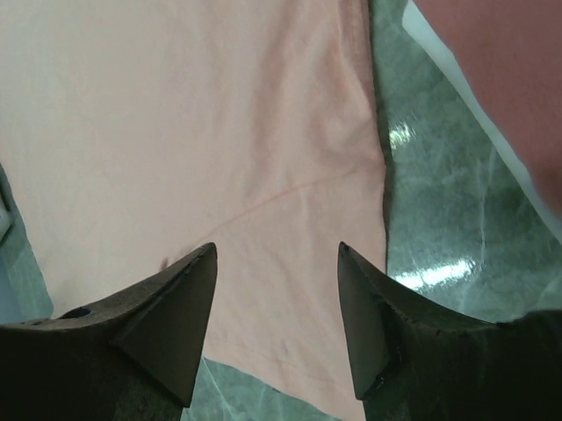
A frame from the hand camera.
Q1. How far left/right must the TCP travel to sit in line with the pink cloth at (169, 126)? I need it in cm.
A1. 9.9 to the left

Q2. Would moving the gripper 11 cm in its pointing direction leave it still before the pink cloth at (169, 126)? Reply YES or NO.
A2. YES

